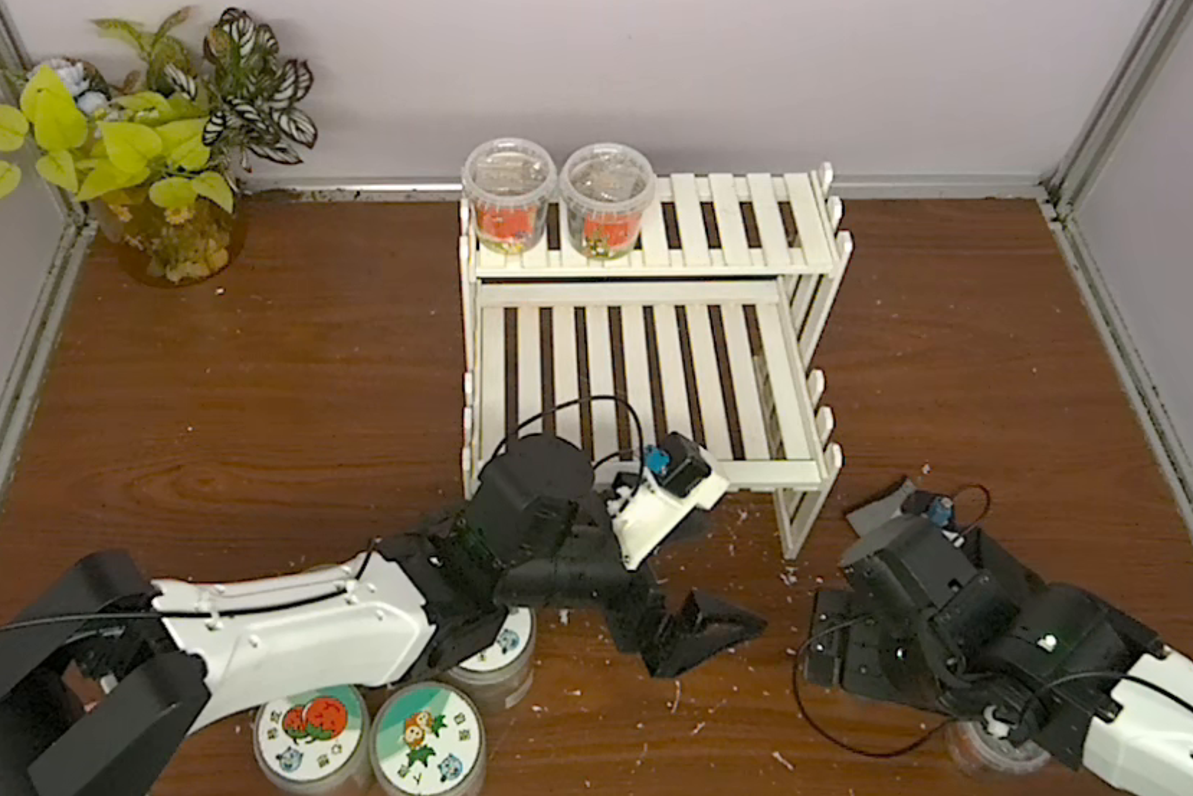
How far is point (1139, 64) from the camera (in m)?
1.097
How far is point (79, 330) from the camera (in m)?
1.137
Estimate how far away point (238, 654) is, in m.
0.498
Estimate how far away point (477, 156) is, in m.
0.782
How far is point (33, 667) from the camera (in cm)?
46.9
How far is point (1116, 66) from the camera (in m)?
1.122
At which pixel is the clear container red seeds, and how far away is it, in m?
(510, 180), 0.768 m
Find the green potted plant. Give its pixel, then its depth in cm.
(159, 148), 97.8 cm
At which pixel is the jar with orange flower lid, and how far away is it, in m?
(429, 742), 0.761 m
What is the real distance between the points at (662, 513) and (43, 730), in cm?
39.2
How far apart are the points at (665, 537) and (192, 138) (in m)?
0.571
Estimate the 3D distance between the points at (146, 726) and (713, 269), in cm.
51.3
